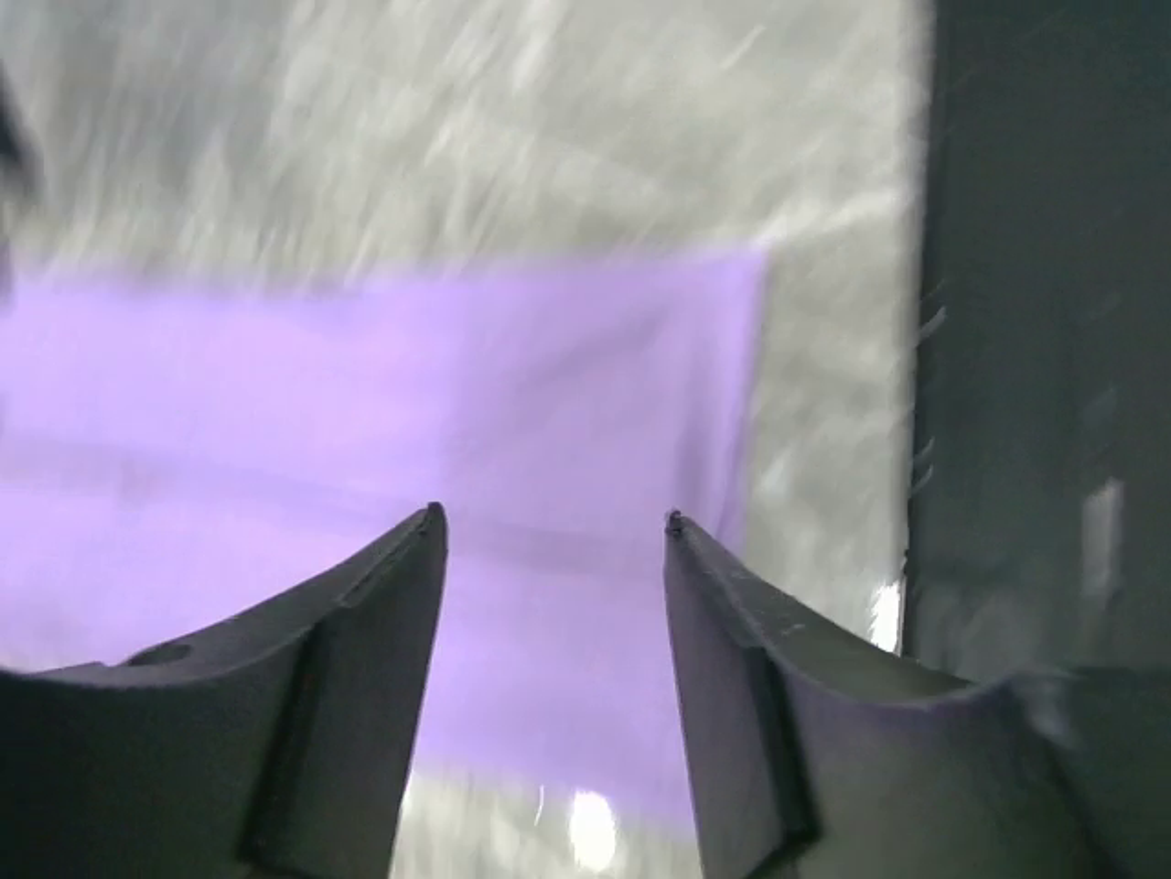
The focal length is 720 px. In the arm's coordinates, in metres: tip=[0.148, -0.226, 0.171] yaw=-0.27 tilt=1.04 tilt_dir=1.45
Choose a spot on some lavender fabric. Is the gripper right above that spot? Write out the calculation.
Lavender fabric: at (456, 422)
Where the gripper would land: (664, 537)
Error right in the picture: about -0.098 m
Error up in the picture: about 0.053 m
Picture right, in the arm's axes = (cos(yaw), sin(yaw)) = (cos(-0.27), sin(-0.27)) = (0.964, -0.267)
Picture up, in the arm's axes = (-sin(yaw), cos(yaw)) = (0.267, 0.964)
Move = error right * picture right + error up * picture up = -0.098 * (0.964, -0.267) + 0.053 * (0.267, 0.964) = (-0.080, 0.077) m
Goal = tip + move = (0.148, -0.226) + (-0.080, 0.077) = (0.068, -0.149) m
Length of the move = sqrt((-0.080)^2 + 0.077^2) = 0.111 m
Lined up (within 0.02 m)? 0.111 >= 0.02, so no
